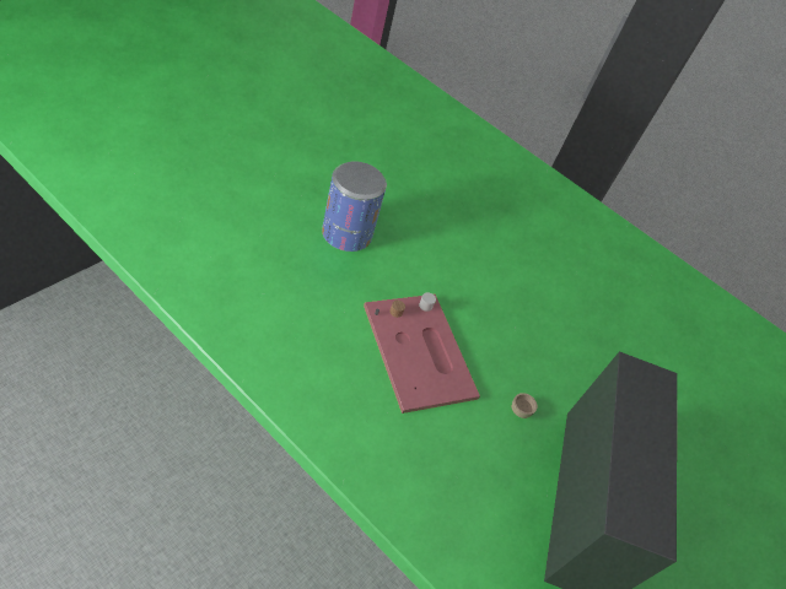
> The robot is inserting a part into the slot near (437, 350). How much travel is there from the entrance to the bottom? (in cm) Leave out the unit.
0.6
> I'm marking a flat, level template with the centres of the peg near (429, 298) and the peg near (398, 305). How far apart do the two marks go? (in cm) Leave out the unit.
4.5
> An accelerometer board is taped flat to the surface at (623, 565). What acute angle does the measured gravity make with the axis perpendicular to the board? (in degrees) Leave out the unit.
90
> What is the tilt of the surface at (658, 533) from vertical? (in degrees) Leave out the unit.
90
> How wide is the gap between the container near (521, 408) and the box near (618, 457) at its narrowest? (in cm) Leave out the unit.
4.3
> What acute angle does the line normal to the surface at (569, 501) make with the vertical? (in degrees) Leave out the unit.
90
